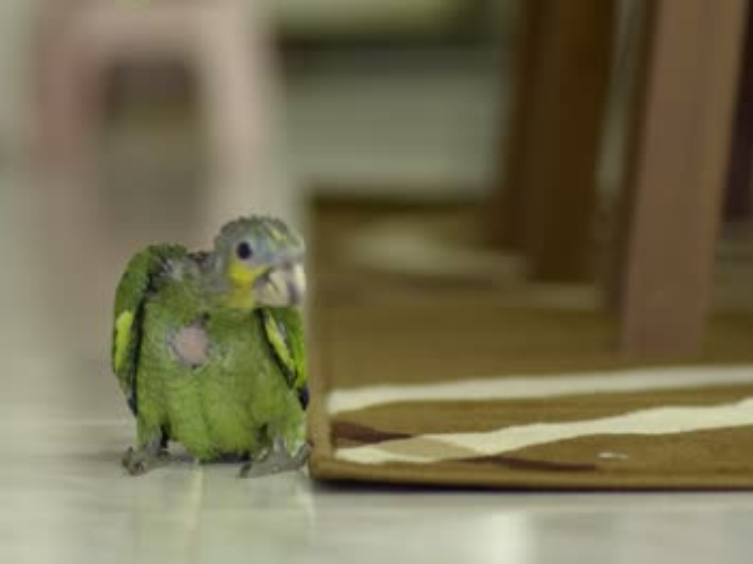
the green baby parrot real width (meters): 0.12
